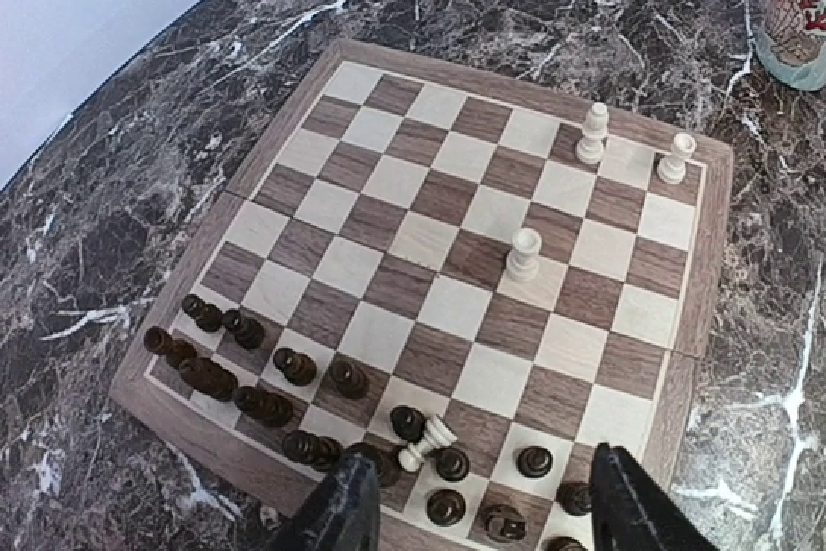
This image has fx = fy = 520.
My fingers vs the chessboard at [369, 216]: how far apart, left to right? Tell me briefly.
2.4 inches to the left or so.

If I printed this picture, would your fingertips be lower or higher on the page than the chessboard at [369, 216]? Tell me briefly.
In the picture, the fingertips appear lower than the chessboard at [369, 216].

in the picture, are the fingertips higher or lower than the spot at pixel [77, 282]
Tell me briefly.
In the picture, the fingertips appear lower than the spot at pixel [77, 282].

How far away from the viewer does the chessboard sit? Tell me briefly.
11.2 inches from the camera.

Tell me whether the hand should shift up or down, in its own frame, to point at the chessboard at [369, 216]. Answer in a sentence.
Shift down.

